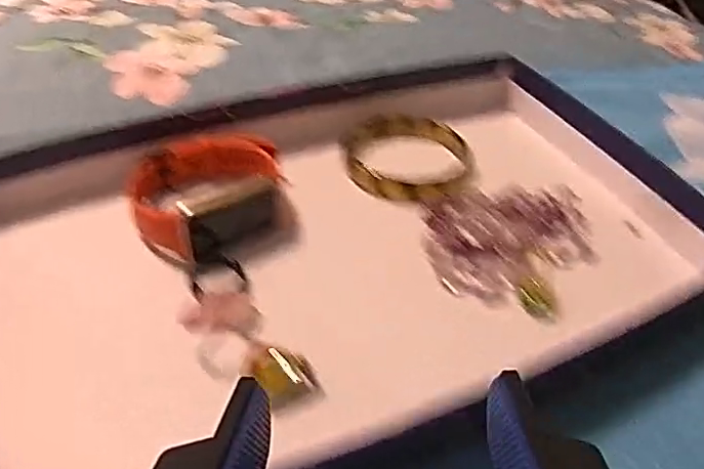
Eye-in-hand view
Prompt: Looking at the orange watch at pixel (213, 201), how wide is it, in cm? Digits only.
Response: 6.1

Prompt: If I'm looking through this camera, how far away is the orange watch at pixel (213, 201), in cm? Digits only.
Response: 23.6

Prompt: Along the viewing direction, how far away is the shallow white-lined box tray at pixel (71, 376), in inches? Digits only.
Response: 7.7

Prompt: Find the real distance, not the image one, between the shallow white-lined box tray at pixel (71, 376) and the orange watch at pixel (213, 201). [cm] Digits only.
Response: 8.5

